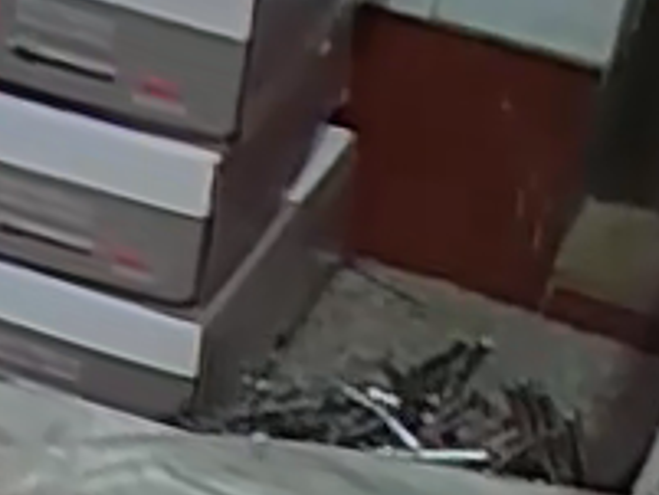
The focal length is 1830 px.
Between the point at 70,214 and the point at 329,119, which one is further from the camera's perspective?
the point at 329,119

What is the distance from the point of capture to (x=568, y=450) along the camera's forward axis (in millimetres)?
1310

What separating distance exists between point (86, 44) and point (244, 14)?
0.10 metres

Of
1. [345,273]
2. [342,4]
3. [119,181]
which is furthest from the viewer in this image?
[345,273]

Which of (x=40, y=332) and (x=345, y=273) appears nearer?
(x=40, y=332)

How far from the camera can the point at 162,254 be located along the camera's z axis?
1.12 metres

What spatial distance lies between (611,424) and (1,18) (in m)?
0.57

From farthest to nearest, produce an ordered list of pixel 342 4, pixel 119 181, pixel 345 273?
pixel 345 273
pixel 342 4
pixel 119 181

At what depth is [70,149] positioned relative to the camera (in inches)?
42.91

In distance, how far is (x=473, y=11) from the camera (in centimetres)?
132.2

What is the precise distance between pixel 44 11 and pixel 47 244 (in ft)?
0.55

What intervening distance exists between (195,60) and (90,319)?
0.717ft

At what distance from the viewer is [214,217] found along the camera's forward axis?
3.627 ft

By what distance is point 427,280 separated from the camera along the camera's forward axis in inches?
56.39

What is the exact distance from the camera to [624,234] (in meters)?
1.42

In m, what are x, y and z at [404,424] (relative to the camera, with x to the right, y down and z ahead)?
(0.051, 0.122, 1.270)

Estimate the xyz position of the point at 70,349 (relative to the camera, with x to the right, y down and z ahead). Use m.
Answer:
(-0.169, 0.067, 1.190)

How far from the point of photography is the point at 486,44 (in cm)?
136.3

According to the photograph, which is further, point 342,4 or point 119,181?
point 342,4

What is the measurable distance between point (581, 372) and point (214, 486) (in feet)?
1.34

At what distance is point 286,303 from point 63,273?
210 millimetres

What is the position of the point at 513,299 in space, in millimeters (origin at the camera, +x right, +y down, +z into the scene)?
(143, 41, 1464)

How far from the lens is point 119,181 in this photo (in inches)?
42.99
